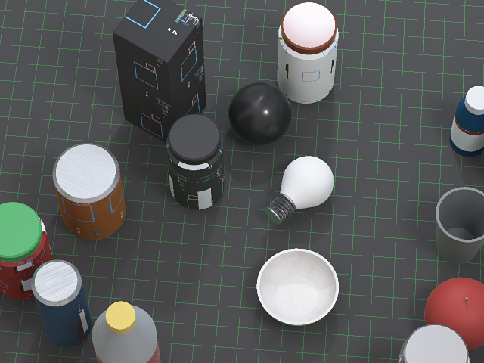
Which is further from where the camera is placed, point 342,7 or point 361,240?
point 342,7

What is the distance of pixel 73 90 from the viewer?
6.569ft

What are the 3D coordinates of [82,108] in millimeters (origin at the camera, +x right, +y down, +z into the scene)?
(-190, -87, 1992)

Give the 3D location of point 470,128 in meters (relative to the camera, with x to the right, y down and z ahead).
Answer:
(0.260, -0.061, 1.898)

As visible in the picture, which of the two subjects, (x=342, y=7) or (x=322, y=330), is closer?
(x=322, y=330)

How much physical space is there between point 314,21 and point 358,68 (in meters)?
0.14

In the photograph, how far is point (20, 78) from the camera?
79.12 inches

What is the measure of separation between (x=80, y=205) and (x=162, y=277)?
140 millimetres

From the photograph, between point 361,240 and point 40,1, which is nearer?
point 361,240

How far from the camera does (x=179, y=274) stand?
190.0 centimetres

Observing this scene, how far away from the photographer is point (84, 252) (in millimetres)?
1912

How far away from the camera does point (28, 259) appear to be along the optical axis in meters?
1.79

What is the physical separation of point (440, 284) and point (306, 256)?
0.510ft

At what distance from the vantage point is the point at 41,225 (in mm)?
1811

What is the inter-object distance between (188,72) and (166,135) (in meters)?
0.11

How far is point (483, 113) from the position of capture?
6.166ft

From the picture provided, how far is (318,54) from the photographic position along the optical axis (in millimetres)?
1891
